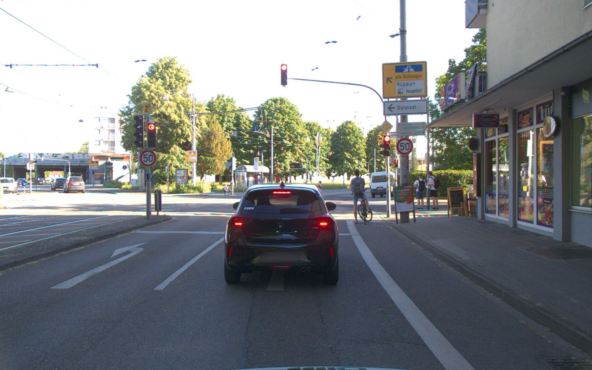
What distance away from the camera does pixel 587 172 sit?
34.9ft

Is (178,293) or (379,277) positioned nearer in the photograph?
(178,293)

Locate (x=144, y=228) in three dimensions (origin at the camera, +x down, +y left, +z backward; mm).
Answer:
(1350, 4751, -15088)

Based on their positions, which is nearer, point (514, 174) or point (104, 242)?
point (104, 242)

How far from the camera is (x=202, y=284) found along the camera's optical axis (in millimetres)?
7292

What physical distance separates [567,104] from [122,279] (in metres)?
9.43

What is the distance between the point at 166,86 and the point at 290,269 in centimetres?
5471

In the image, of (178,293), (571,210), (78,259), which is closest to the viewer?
(178,293)

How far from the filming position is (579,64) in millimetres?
8599

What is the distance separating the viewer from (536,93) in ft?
37.6

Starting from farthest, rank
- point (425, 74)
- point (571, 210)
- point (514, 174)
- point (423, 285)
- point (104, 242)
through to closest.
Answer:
1. point (425, 74)
2. point (514, 174)
3. point (104, 242)
4. point (571, 210)
5. point (423, 285)

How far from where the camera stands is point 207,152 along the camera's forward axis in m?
63.6

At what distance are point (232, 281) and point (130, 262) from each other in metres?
2.80

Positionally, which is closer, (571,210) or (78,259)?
(78,259)

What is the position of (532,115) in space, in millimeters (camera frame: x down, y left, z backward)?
(-1626, -5917, -12717)

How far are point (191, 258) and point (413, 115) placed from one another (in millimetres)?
12662

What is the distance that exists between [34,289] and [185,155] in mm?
57612

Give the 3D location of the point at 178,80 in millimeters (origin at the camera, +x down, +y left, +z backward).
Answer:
(-11593, 14691, -59585)

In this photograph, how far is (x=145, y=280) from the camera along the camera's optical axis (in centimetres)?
756

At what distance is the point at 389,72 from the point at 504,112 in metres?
4.48

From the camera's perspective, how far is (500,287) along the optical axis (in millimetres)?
6891

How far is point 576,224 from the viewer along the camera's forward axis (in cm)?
1053

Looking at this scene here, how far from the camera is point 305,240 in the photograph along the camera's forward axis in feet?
22.7
